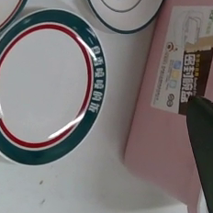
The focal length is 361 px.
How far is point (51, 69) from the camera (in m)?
0.41
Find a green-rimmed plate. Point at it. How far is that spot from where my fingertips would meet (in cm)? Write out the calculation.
Where the fingertips would meet: at (77, 104), depth ≈ 14.9 cm
Green-rimmed plate: at (41, 85), depth ≈ 41.0 cm
Forward = object depth - fingertip depth = 41.0 - 14.9 = 26.1 cm
Right of the fingertips ≈ -5.1 cm
Down from the fingertips ≈ 0.8 cm
Total distance = √(forward² + right² + down²) = √(26.1² + (-5.1)² + 0.8²) = 26.6 cm
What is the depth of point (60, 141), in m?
0.43
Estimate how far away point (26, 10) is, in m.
0.38
